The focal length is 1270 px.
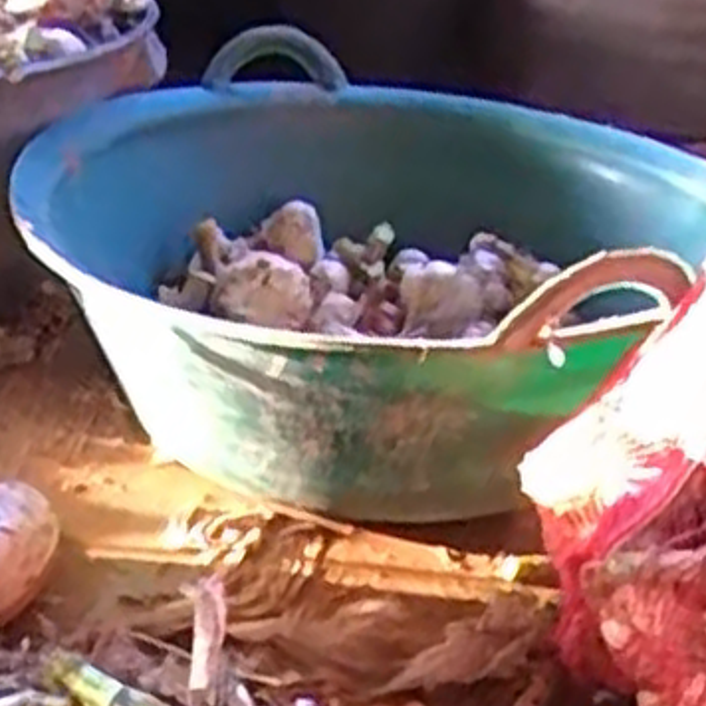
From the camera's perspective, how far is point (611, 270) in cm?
69.8

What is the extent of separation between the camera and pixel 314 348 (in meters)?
0.699

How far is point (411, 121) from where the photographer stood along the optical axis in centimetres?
117.5

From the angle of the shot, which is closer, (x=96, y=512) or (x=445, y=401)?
(x=445, y=401)

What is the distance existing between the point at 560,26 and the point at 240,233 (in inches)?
33.69

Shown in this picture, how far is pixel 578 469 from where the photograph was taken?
680 millimetres

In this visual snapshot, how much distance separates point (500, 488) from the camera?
816 mm

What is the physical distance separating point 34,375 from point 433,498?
1.114 ft

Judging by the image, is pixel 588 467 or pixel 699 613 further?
pixel 588 467

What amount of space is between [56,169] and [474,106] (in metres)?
0.398

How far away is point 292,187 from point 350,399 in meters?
0.441

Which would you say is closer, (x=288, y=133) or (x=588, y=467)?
(x=588, y=467)

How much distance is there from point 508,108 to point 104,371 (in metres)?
0.437

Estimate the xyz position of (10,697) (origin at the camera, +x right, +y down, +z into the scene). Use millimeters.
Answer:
(-168, 169, 614)

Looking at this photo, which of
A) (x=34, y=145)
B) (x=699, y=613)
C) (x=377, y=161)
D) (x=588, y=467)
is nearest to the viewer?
(x=699, y=613)

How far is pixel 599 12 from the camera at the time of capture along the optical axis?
1.737 m

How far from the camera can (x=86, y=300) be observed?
30.73 inches

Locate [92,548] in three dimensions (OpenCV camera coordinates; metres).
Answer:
(-0.166, 0.124, 0.802)

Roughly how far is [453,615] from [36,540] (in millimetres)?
248

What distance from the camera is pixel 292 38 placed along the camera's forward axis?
3.732 ft

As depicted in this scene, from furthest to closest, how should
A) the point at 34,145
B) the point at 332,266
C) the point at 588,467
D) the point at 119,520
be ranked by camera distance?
the point at 332,266 → the point at 34,145 → the point at 119,520 → the point at 588,467

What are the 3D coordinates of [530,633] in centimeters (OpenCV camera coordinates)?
(10.1, 15.9, 72.0)

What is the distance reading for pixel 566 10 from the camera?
68.96 inches
